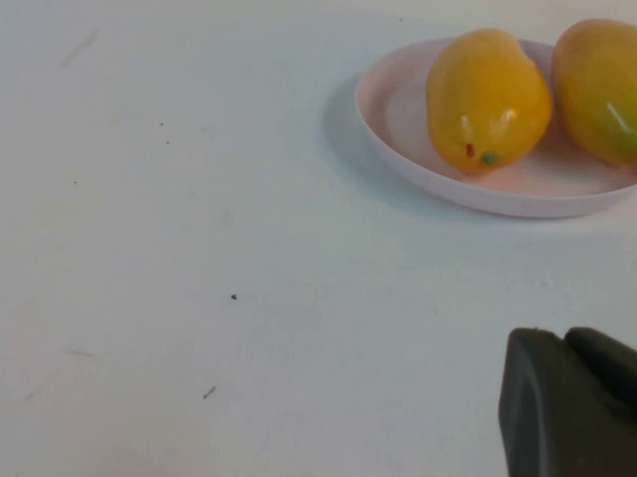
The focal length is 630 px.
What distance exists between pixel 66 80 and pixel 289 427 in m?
0.308

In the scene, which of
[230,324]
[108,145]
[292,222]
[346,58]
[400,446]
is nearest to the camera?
[400,446]

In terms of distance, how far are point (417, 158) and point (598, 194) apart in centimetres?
9.8

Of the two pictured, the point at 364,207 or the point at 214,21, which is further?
the point at 214,21

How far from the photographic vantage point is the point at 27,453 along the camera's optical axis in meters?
0.225

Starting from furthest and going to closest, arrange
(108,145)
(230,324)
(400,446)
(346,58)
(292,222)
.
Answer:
(346,58)
(108,145)
(292,222)
(230,324)
(400,446)

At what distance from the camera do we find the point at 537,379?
0.093 m

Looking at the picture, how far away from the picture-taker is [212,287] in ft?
0.941

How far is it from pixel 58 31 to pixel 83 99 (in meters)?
0.112

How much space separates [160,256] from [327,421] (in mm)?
119

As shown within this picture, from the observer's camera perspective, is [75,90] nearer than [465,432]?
No

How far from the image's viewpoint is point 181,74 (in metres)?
0.438

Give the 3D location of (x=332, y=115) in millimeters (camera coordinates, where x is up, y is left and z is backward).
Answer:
(79, -9, -402)

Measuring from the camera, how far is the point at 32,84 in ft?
1.388

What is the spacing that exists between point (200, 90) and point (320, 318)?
8.47 inches

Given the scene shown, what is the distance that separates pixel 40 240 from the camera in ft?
1.014

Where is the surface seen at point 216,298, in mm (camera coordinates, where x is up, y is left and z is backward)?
(-27, 46, -282)

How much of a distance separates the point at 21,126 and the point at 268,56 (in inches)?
6.89

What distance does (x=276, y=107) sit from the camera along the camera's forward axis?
407 mm

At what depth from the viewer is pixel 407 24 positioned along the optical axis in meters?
0.510

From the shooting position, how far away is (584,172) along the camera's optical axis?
35.5 cm

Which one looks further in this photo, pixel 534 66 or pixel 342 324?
pixel 534 66

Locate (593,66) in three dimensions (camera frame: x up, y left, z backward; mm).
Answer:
(94, -150, -346)
